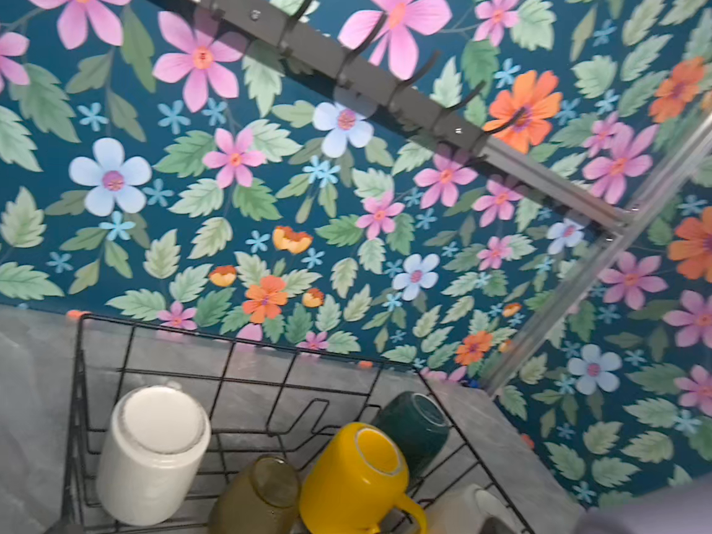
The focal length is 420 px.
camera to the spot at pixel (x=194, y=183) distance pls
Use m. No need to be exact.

0.50 metres

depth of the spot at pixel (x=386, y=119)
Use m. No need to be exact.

0.58 metres

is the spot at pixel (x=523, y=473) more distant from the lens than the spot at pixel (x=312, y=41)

yep

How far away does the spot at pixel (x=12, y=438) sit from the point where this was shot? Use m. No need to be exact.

0.33 metres

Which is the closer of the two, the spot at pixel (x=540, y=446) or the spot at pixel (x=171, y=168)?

the spot at pixel (x=171, y=168)

